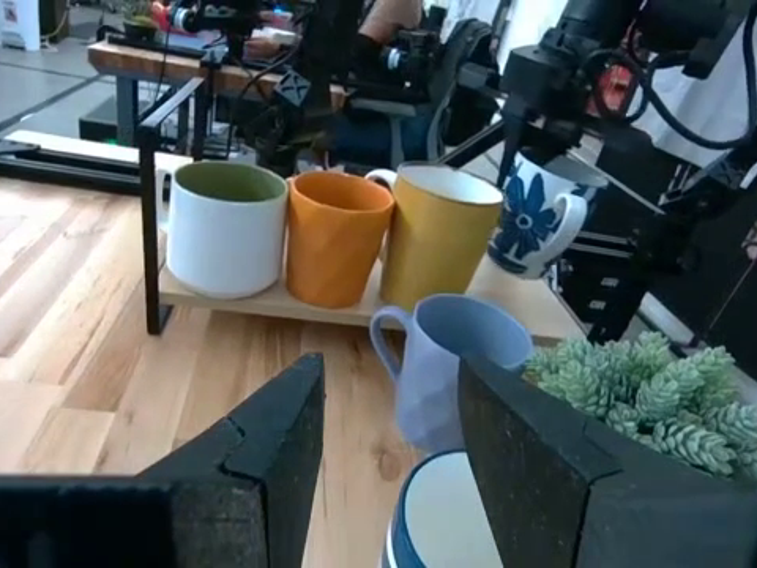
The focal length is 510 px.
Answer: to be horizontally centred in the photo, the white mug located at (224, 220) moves right.
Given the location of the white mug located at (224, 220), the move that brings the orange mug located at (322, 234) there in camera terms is 3 inches left, 0 inches up and 1 inch back.
